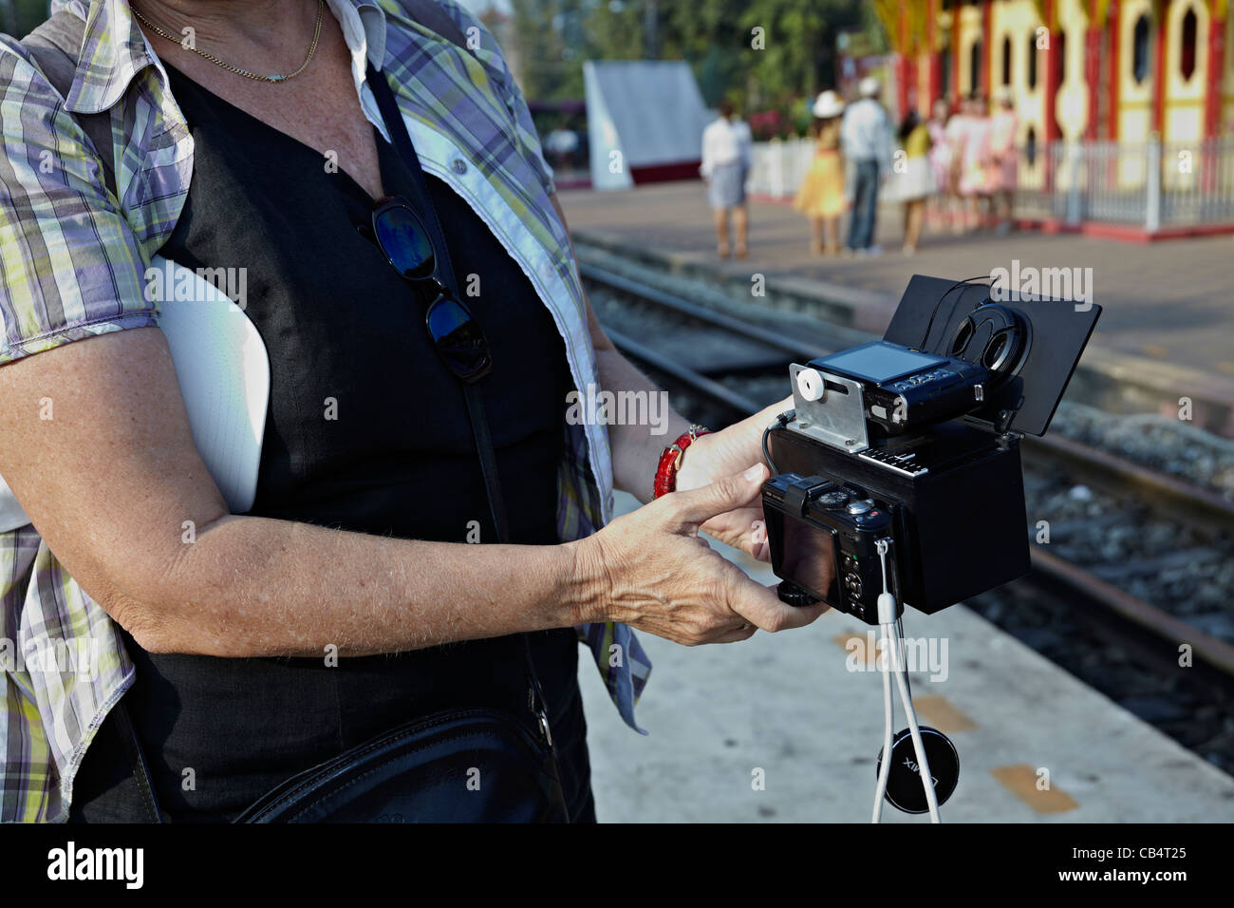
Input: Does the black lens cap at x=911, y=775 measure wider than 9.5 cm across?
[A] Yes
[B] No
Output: B
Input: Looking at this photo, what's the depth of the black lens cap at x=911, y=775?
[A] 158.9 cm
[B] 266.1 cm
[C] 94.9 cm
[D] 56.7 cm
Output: C
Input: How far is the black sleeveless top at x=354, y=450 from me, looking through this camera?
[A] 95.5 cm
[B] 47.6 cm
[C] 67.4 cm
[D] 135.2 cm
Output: A
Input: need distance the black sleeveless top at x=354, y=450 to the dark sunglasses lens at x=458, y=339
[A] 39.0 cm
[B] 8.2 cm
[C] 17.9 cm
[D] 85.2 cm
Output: B
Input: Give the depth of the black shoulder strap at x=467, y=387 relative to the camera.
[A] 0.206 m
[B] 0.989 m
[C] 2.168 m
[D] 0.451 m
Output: B
